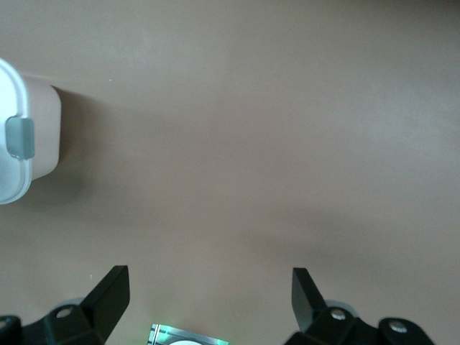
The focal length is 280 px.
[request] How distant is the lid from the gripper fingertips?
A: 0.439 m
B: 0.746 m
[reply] A
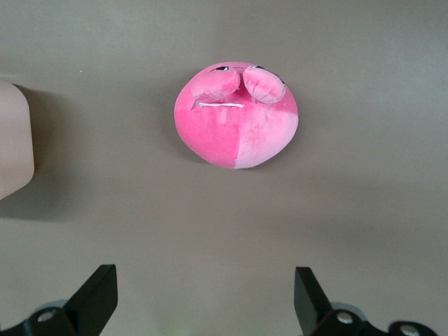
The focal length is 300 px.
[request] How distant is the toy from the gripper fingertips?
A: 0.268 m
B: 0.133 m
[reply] A
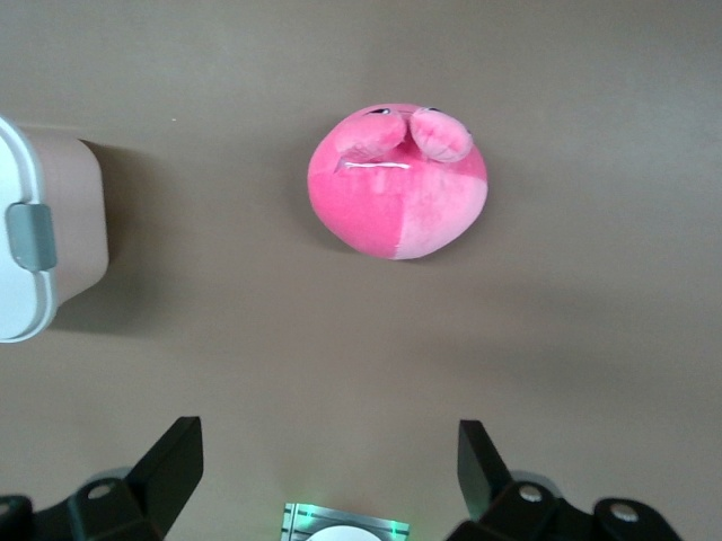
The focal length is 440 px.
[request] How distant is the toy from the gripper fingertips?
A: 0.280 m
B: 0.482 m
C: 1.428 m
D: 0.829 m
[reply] A
